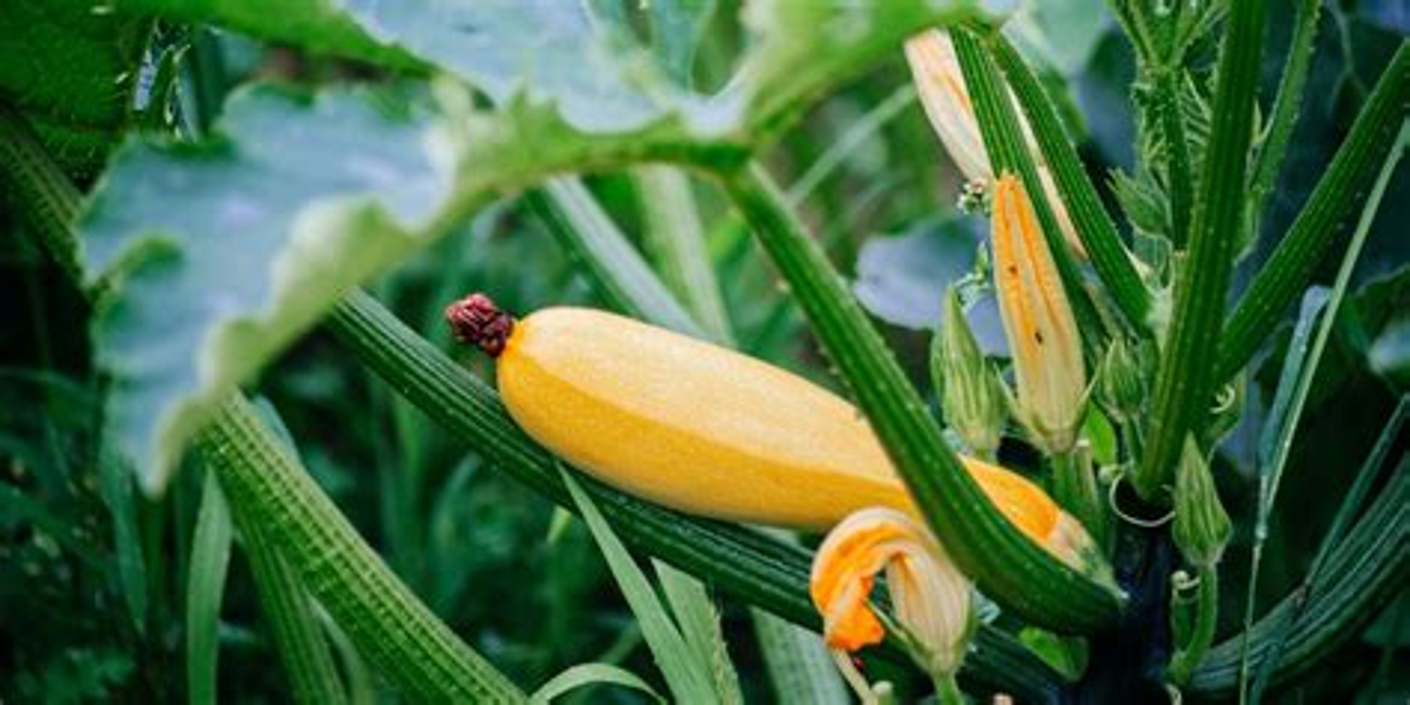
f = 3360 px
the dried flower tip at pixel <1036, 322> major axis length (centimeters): 9
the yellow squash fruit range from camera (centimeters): 107
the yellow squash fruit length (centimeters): 20
